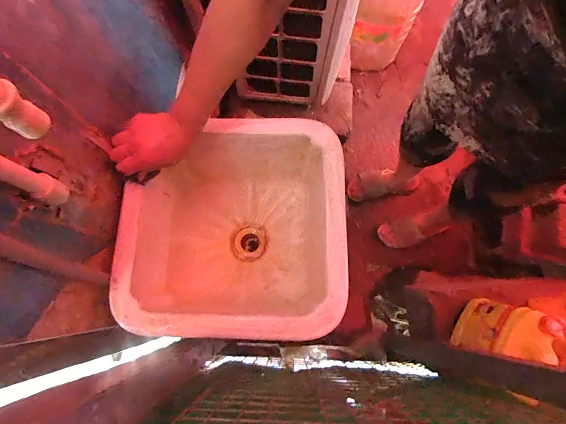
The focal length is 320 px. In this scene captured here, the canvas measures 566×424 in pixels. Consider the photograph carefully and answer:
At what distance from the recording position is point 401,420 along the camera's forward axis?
403 mm

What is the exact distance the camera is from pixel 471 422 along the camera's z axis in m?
0.405

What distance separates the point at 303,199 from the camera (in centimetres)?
68.1

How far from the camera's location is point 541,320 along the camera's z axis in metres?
0.540

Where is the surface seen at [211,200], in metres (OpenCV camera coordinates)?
(-0.150, -0.024, 0.679)

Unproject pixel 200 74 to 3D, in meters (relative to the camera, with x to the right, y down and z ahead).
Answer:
(-0.104, -0.173, 0.408)

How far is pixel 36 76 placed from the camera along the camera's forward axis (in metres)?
0.332

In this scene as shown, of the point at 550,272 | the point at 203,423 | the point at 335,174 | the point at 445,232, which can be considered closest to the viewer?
the point at 203,423

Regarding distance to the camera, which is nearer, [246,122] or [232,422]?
[232,422]

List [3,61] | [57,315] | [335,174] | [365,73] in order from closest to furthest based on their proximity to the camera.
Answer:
[3,61], [57,315], [335,174], [365,73]

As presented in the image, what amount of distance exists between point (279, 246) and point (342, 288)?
256 millimetres

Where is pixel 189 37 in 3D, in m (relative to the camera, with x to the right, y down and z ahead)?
(-0.199, -0.373, 0.693)

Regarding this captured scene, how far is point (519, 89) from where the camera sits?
1.583 ft

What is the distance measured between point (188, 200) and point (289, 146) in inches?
9.34

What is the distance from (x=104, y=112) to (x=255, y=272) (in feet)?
1.321

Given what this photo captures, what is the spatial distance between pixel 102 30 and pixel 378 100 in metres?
1.023

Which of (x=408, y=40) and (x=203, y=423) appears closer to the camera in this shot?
(x=203, y=423)

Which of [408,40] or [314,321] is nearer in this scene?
[314,321]

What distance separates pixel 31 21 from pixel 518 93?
62.7 centimetres

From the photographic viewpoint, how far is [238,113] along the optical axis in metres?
1.015

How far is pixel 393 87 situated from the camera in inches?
49.33

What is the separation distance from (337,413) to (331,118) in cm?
77.8

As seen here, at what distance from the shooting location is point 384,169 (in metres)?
1.108
